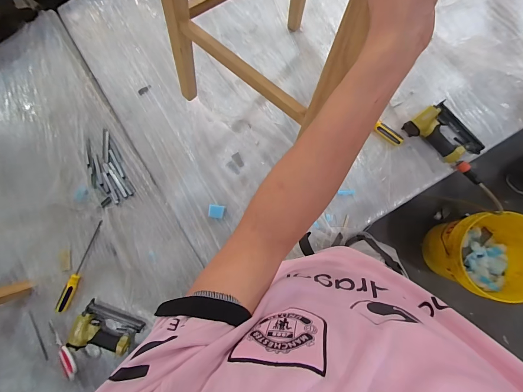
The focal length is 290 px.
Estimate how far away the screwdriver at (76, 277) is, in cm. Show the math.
Edges: (102, 221), (56, 312)
Real size across the view ≈ 31.1 cm
Size in the image = √((102 − 56)² + (312 − 221)²) = 102 px
Depth = focal length × real size / size in the image = 290 × 31.1 / 102 = 88.4 cm
